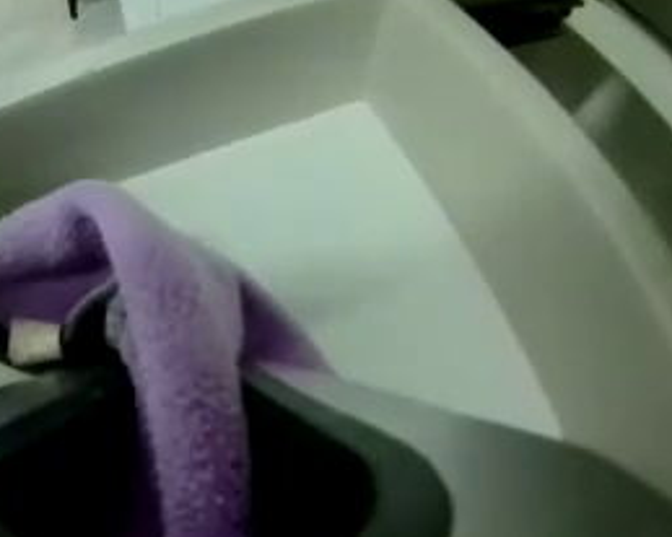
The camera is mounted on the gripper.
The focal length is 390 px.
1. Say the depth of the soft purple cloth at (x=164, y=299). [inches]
Roughly 3.1 in.
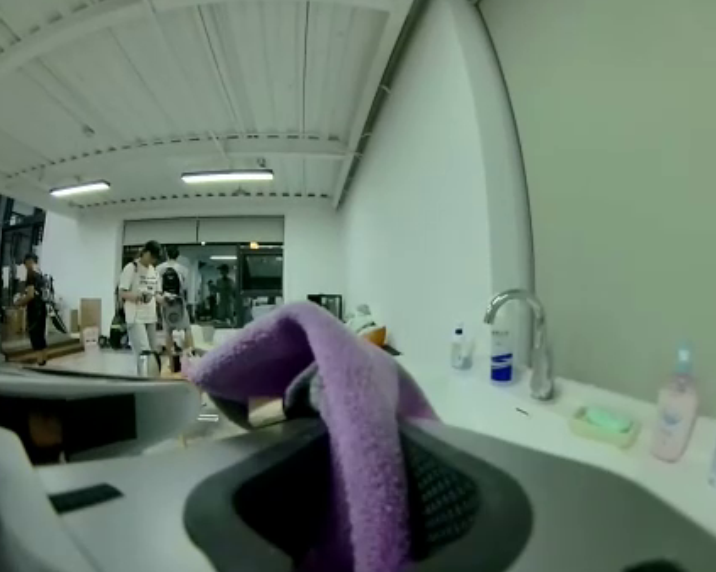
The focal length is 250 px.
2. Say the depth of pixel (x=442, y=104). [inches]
Roughly 40.0 in.
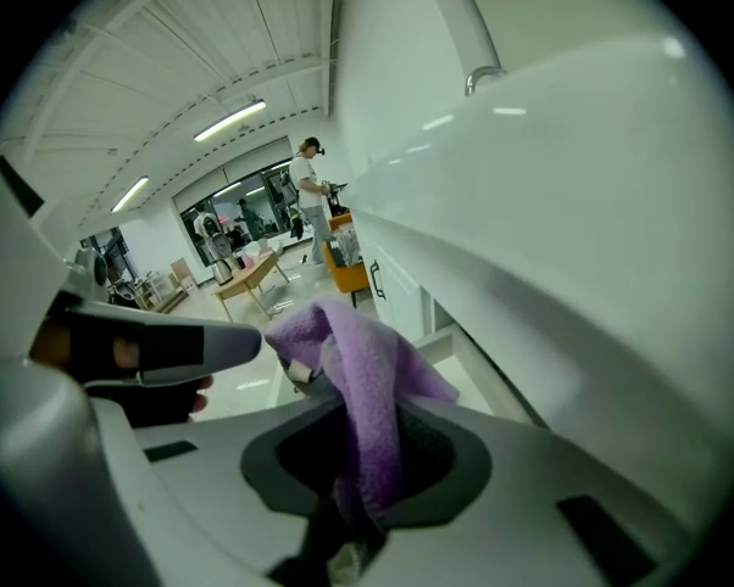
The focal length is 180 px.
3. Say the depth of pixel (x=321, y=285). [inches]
Roughly 74.5 in.
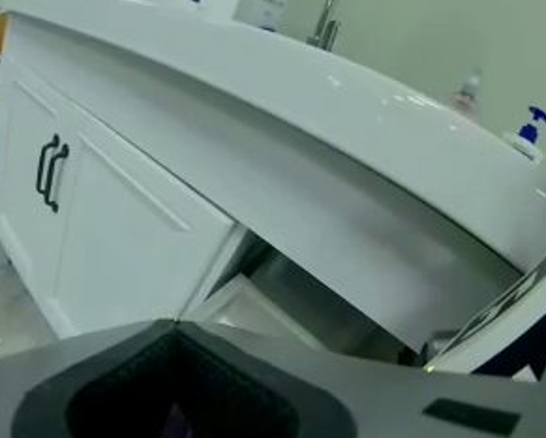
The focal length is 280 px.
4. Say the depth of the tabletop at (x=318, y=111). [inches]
Roughly 6.3 in.
